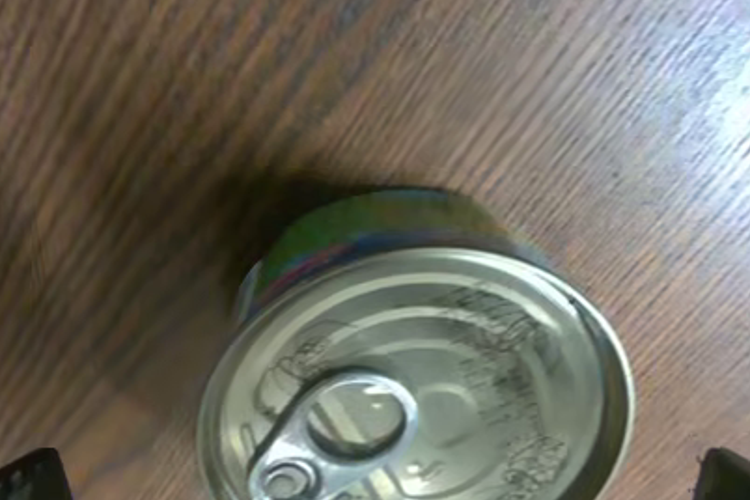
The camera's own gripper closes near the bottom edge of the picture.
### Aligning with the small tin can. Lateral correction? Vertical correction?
5mm right, 0mm up.

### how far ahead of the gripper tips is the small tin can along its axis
14mm.

